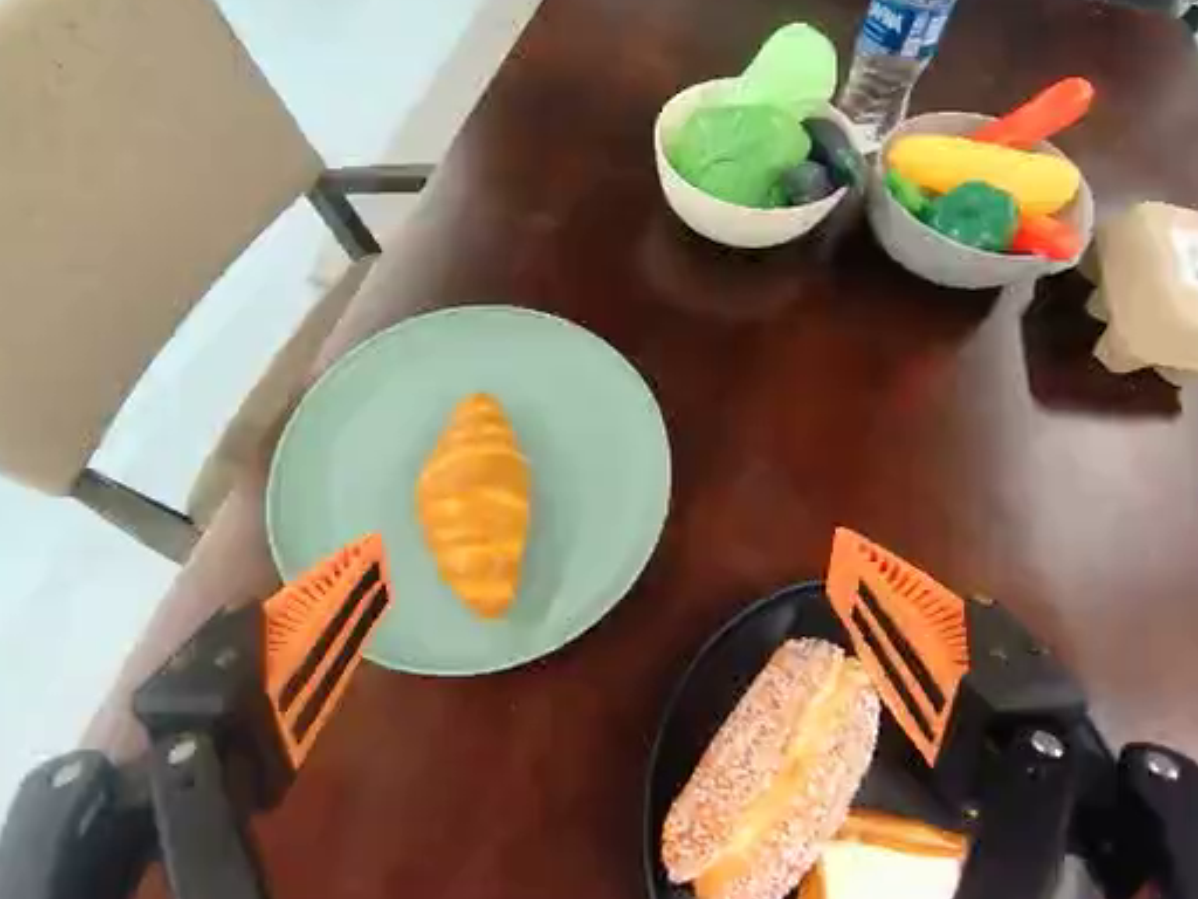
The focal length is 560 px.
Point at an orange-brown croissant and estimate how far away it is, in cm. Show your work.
Pixel: (471, 509)
Endpoints: (472, 396), (472, 609)
Apparent size = 609 - 396 = 213 px
True size ~ 13.5 cm
Depth = focal length * true size / apparent size = 560 * 13.5 / 213 = 35.5 cm
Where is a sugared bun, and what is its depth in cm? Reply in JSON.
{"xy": [775, 773], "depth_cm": 25.2}
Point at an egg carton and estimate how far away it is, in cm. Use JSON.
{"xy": [1180, 291], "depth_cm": 39.0}
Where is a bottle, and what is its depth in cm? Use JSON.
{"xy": [904, 17], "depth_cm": 44.7}
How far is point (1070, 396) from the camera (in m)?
0.426
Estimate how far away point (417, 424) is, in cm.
39.3
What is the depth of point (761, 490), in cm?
38.4
